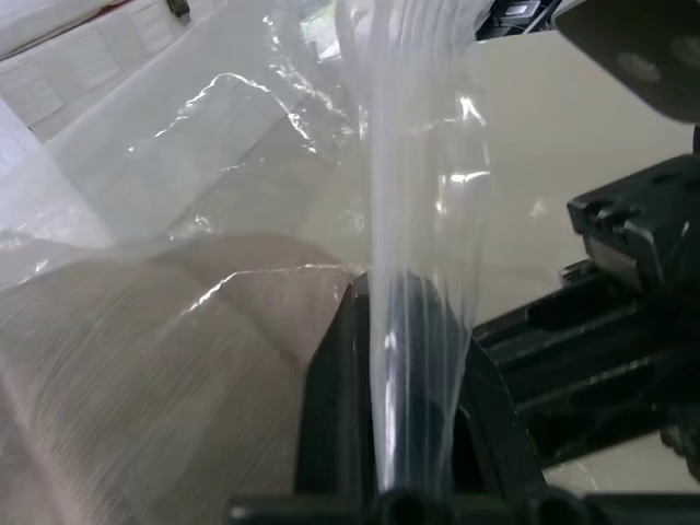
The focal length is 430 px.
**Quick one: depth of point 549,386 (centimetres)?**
8.7

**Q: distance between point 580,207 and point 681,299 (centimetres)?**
3.0

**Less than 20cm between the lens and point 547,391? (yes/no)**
Yes.

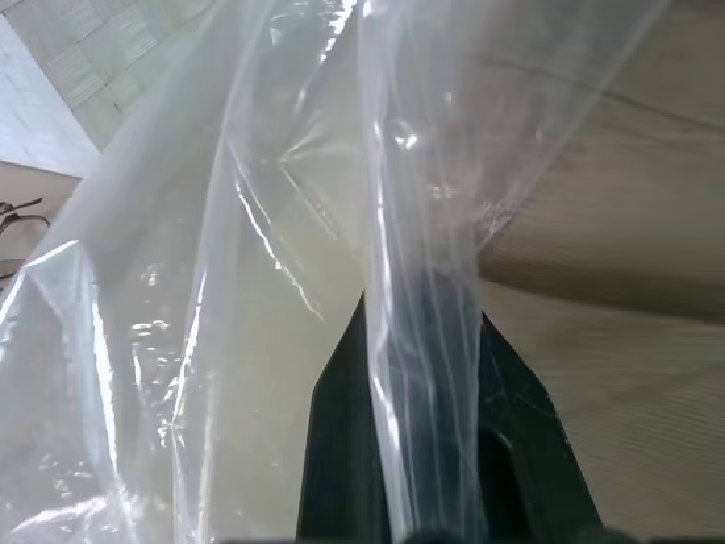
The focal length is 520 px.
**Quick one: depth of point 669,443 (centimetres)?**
16.6

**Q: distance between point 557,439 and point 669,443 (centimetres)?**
13.0

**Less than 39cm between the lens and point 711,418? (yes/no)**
Yes.

